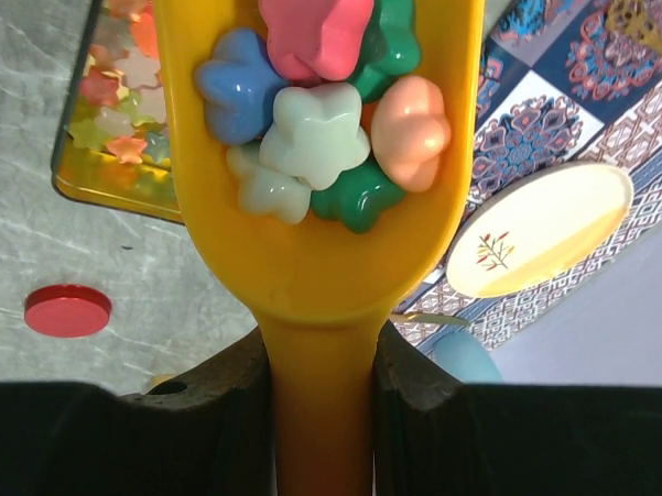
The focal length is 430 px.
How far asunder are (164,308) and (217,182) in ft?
1.165

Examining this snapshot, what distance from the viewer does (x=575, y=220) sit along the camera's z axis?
0.456 meters

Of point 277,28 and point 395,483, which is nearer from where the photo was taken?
point 395,483

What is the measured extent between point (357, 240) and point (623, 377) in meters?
0.641

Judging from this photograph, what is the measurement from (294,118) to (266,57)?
0.015m

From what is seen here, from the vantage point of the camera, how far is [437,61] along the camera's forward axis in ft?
0.286

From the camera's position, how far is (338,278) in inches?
3.63

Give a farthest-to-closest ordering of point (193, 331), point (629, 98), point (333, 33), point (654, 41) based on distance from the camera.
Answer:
point (193, 331)
point (629, 98)
point (654, 41)
point (333, 33)

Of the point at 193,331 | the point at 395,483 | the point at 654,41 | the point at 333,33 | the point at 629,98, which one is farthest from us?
the point at 193,331

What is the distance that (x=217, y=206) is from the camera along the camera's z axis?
9.4cm

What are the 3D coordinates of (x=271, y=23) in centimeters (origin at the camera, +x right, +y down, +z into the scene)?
(-1.2, -4.4, 8.6)

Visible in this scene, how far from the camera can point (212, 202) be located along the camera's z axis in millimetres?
93

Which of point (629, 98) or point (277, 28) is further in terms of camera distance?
point (629, 98)

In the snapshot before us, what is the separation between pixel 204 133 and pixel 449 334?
58.2 centimetres

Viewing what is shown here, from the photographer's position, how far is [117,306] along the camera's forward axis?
0.396 meters

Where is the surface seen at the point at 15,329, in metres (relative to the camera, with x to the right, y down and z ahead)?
(-0.278, 0.072, 0.386)

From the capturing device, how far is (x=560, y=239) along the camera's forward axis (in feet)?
1.564

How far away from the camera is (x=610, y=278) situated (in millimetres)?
608

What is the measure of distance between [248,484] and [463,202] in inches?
2.62

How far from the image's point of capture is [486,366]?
0.577m

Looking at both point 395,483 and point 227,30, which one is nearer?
point 395,483

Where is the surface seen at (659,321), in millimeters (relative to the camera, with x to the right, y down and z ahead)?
(428, 96, 543)

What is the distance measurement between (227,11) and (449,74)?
0.047 metres
